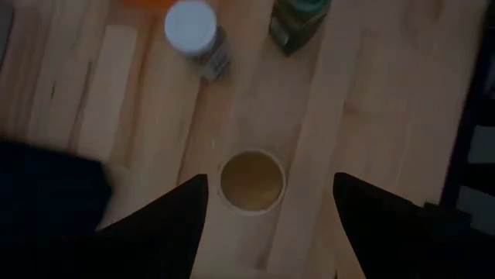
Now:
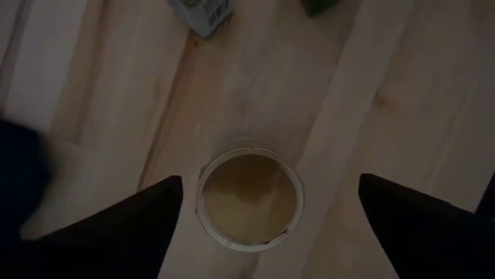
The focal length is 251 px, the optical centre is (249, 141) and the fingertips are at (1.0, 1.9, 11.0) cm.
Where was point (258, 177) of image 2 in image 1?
[256, 166]
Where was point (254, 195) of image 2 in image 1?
[255, 179]
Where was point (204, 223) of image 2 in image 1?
[224, 201]
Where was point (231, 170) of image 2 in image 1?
[238, 164]
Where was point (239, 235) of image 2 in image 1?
[247, 205]
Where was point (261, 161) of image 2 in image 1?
[257, 156]
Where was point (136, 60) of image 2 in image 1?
[165, 104]
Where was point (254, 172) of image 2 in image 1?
[253, 164]
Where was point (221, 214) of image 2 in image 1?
[235, 193]
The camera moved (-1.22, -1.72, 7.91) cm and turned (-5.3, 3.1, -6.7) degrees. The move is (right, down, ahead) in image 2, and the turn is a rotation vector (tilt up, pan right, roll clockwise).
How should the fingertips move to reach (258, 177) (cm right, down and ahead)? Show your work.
Same point in image 1: (256, 166)
Lens distortion: small
Without the rotation = (256, 166) rotated by (5.3, -3.1, 6.7) degrees = (241, 143)
Shift in y = 143 − 177 = -34 px
Pixels from centre = 143 − 141 = 2 px
Depth = (focal length × move down − pixels from centre × move ahead) ÷ shift = (251 × (-1.72) − 2 × 7.91) ÷ (-34) = (-431.72 − 15.82) ÷ (-34) = -447.54 ÷ (-34) = 13.2 cm
Right of the camera = (x − centre x) × depth ÷ focal length = (258 − 249) × 13.2 ÷ 251 = 0.5 cm
Down from the camera = (y − centre y) × depth ÷ focal length = (177 − 141) × 13.2 ÷ 251 = 1.9 cm
From the fingertips = (right, down, depth) − fingertips = (0.5, 1.9, 13.2) − (1.0, 1.9, 11.0) = (-0.5, 0.0, 2.2) cm
Would closing now pinch that exact spot? no
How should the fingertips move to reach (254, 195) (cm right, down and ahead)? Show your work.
Same point in image 1: (255, 179)
Lens distortion: small
Without the rotation = (255, 179) rotated by (5.3, -3.1, 6.7) degrees = (238, 155)
Shift in y = 155 − 195 = -40 px
Pixels from centre = 155 − 141 = 14 px
Depth = (focal length × move down − pixels from centre × move ahead) ÷ shift = (251 × (-1.72) − 14 × 7.91) ÷ (-40) = (-431.72 − 110.74) ÷ (-40) = -542.46 ÷ (-40) = 13.6 cm
Right of the camera = (x − centre x) × depth ÷ focal length = (254 − 249) × 13.6 ÷ 251 = 0.3 cm
Down from the camera = (y − centre y) × depth ÷ focal length = (195 − 141) × 13.6 ÷ 251 = 2.9 cm
From the fingertips = (right, down, depth) − fingertips = (0.3, 2.9, 13.6) − (1.0, 1.9, 11.0) = (-0.7, 1.0, 2.6) cm
Would closing now pinch that exact spot? no
